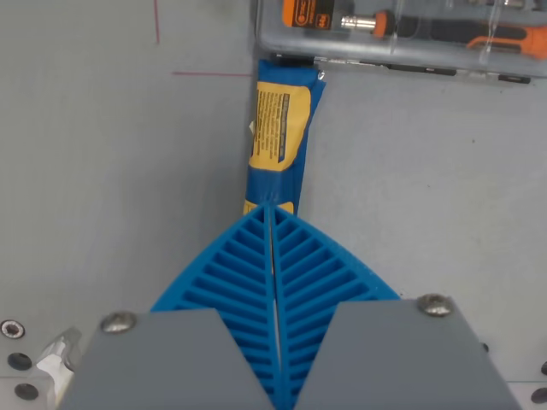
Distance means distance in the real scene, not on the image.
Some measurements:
Euclidean distance the spot at pixel (470, 139) to the spot at pixel (421, 62) - 67 millimeters
camera range to the spot at pixel (380, 262) - 360 millimeters
the spot at pixel (77, 52) depth value - 293 millimeters
true distance the spot at pixel (438, 107) to the spot at pixel (380, 262) - 112 millimeters
sensor-to-spot at pixel (392, 272) distance - 363 millimeters
camera-to-spot at pixel (304, 139) distance - 298 millimeters
Euclidean distance the spot at pixel (304, 139) to the spot at pixel (392, 272) - 125 millimeters
